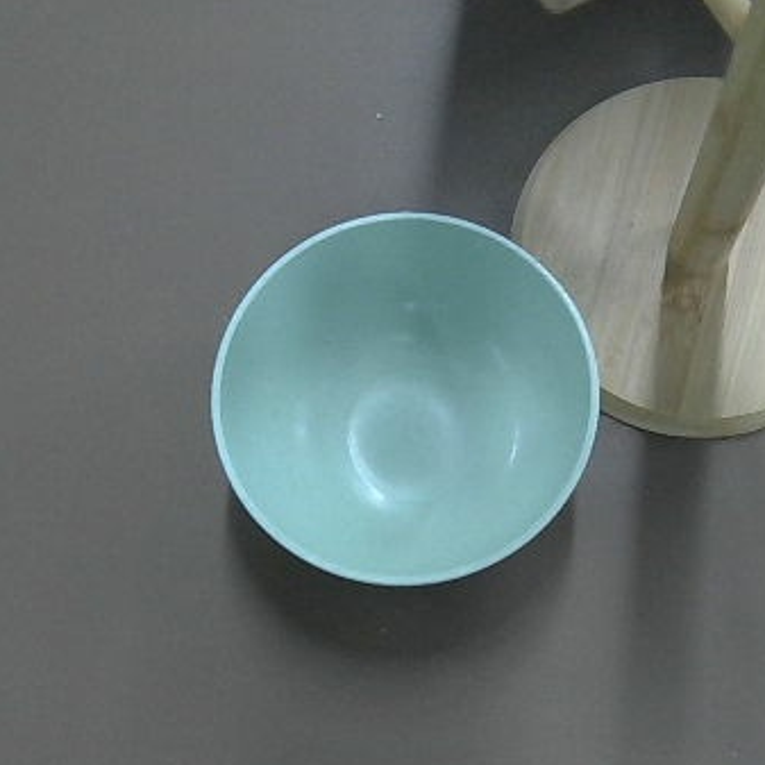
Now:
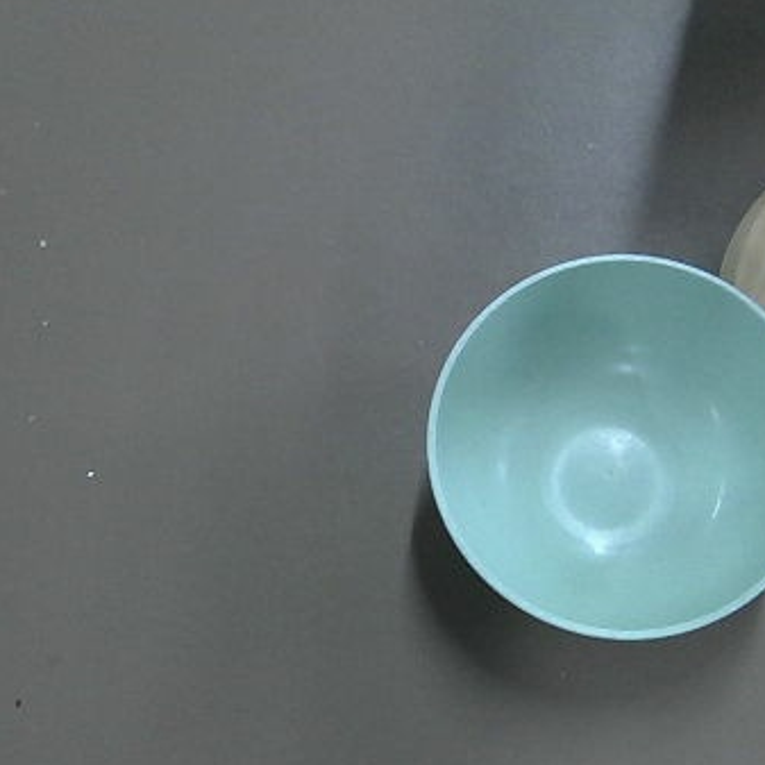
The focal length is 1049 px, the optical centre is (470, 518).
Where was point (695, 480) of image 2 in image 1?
[495, 429]
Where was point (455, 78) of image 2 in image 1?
[242, 60]
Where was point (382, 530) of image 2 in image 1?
[198, 506]
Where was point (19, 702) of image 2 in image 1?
out of view
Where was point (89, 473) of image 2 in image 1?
out of view
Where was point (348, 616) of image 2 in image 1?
[169, 593]
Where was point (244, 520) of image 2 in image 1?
[61, 509]
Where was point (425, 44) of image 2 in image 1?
[211, 29]
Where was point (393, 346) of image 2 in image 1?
[198, 325]
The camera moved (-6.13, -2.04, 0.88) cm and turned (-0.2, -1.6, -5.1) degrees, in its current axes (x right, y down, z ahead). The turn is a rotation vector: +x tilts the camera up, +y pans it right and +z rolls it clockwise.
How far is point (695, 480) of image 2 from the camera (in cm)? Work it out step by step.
In image 1: (495, 429)
Lens distortion: small
Without the rotation = (495, 429) rotated by (0.2, 1.6, 5.1) degrees = (532, 429)
Disparity in x = 532 - 695 = -163 px
Pixels from centre = 532 - 470 = 62 px
Depth = (focal length * move right - pixels from centre * move ahead) / disparity = (1049 * (-6.13) - 62 * 0.88) / (-163) = (-6430.37 - 54.56) / (-163) = -6484.93 / (-163) = 39.8 cm
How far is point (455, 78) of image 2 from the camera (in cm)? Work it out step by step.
In image 1: (242, 60)
Lens distortion: small
Without the rotation = (242, 60) rotated by (0.2, 1.6, 5.1) degrees = (314, 41)
Disparity in x = 314 - 455 = -141 px
Pixels from centre = 314 - 470 = -156 px
Depth = (focal length * move right - pixels from centre * move ahead) / disparity = (1049 * (-6.13) - (-156) * 0.88) / (-141) = (-6430.37 - (-137.28)) / (-141) = -6293.09 / (-141) = 44.6 cm
